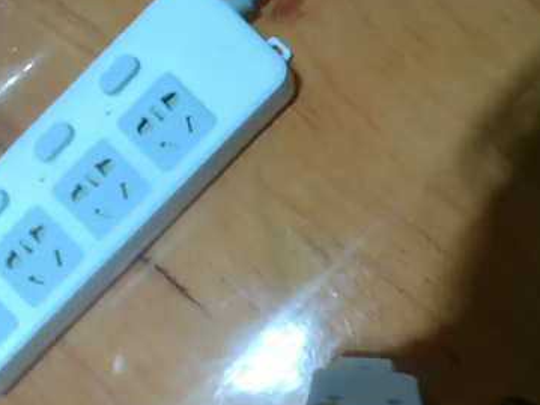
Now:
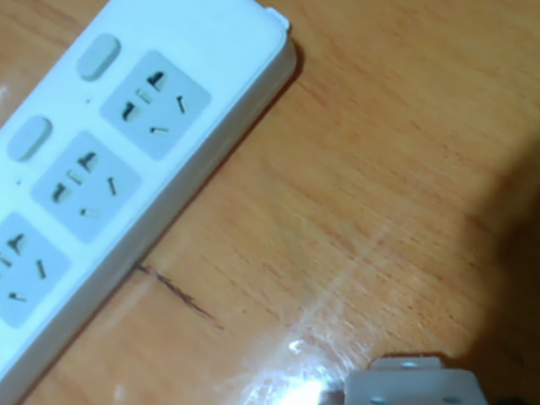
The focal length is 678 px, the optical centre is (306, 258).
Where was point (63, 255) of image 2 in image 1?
[79, 247]
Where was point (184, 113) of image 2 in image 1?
[192, 132]
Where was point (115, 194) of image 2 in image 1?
[126, 198]
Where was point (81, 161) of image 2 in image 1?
[98, 166]
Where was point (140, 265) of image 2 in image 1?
[142, 257]
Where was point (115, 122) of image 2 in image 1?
[130, 134]
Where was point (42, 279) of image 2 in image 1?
[59, 266]
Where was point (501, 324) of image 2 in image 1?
[448, 334]
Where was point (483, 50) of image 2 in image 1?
[457, 94]
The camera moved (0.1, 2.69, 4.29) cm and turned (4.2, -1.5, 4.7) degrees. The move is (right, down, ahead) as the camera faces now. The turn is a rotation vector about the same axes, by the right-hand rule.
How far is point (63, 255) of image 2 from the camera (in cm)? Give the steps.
In image 1: (79, 247)
Lens distortion: small
With the camera's turn undone = (79, 247) rotated by (-4.2, 1.5, -4.7) degrees = (100, 314)
Parallax in y = 314 - 255 = 59 px
Pixels from centre = 314 - 258 = 56 px
Depth = (focal length · move down - pixels from centre · move ahead) / parallax = (678 · 2.69 - 56 · 4.29) / 59 = (1823.82 - 240.24) / 59 = 1583.58 / 59 = 26.8 cm
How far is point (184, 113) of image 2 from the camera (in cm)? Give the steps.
In image 1: (192, 132)
Lens distortion: small
With the camera's turn undone = (192, 132) rotated by (-4.2, 1.5, -4.7) degrees = (203, 192)
Parallax in y = 192 - 113 = 79 px
Pixels from centre = 192 - 258 = -66 px
Depth = (focal length · move down - pixels from centre · move ahead) / parallax = (678 · 2.69 - (-66) · 4.29) / 79 = (1823.82 - (-283.14)) / 79 = 2106.96 / 79 = 26.7 cm
